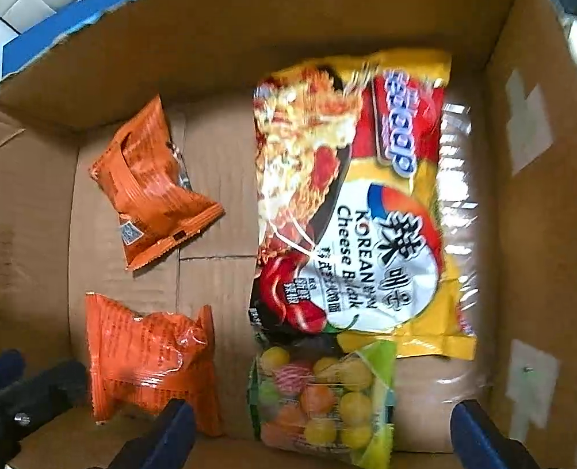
| nearer item, the spot at pixel (184,321) vs the spot at pixel (467,174) | The spot at pixel (467,174) |
| nearer item, the spot at pixel (561,205) vs the spot at pixel (250,89) | The spot at pixel (561,205) |
| nearer item, the spot at pixel (570,263) vs the spot at pixel (213,330) | The spot at pixel (570,263) |
| the spot at pixel (467,174) to the spot at pixel (213,330) dist | 0.161 m |
